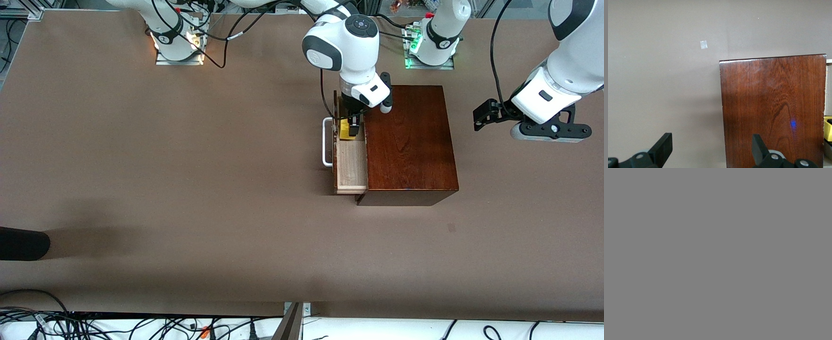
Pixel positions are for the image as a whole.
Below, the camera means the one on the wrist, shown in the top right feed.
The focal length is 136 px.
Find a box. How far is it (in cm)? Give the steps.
Location: (772, 112)
Opposite edges: (723, 116), (823, 110)
Size in pixels = √((823 − 723)² + (116 − 110)²) = 100 px
True size ≈ 25.2 cm
Depth = focal length × true size / size in pixels = 136 × 25.2 / 100 = 34.3 cm
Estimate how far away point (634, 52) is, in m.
0.525
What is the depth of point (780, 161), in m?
0.099
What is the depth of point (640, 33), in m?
0.516
